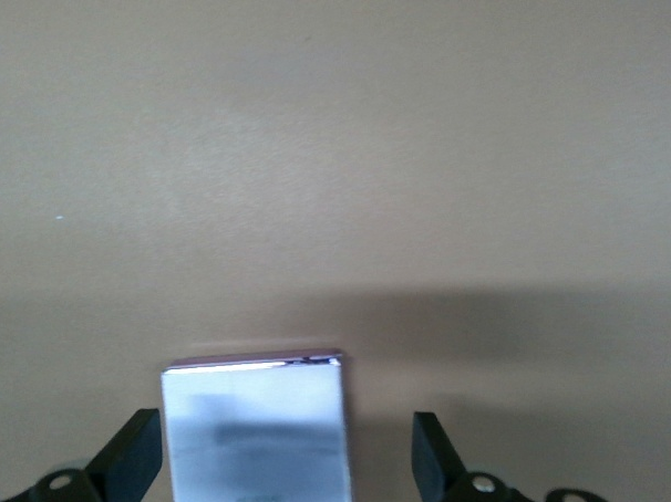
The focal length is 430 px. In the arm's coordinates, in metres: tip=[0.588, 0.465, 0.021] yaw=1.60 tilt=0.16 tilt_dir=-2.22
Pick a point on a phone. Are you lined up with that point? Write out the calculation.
Phone: pixel (256, 420)
Spot straight below the gripper: (300, 402)
Offset right in the picture ≈ -0.020 m
Offset up in the picture ≈ -0.008 m
Picture right, in the arm's axes = (cos(yaw), sin(yaw)) = (cos(1.60), sin(1.60)) = (-0.029, 1.000)
Picture up, in the arm's axes = (-sin(yaw), cos(yaw)) = (-1.000, -0.029)
Move = offset right * picture right + offset up * picture up = -0.020 * (-0.029, 1.000) + (-0.008) * (-1.000, -0.029) = (0.009, -0.020) m
New position = tip + move = (0.588, 0.465) + (0.009, -0.020) = (0.597, 0.445) m
Distance to move = sqrt(0.009^2 + (-0.020)^2) = 0.022 m
Lined up (within 0.02 m)? 0.022 >= 0.02, so no
